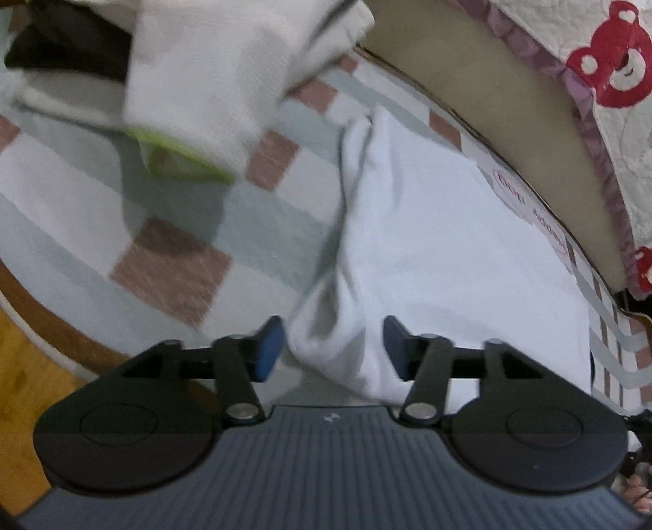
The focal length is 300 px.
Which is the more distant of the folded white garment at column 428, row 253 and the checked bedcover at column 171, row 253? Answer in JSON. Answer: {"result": "folded white garment"}
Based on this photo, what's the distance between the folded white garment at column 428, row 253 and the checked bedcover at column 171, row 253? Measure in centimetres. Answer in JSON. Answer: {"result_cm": 22.4}
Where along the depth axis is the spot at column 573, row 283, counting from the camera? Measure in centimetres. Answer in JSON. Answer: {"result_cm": 45.1}
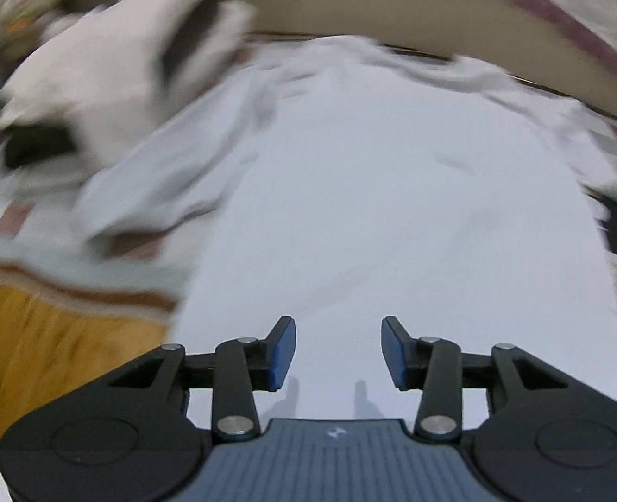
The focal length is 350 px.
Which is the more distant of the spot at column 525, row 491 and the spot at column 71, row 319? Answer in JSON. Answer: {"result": "spot at column 71, row 319"}
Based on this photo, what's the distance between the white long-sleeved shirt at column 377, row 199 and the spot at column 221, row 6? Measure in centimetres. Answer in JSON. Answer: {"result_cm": 44.4}
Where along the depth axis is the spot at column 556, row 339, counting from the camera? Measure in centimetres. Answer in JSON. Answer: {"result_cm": 26.7}
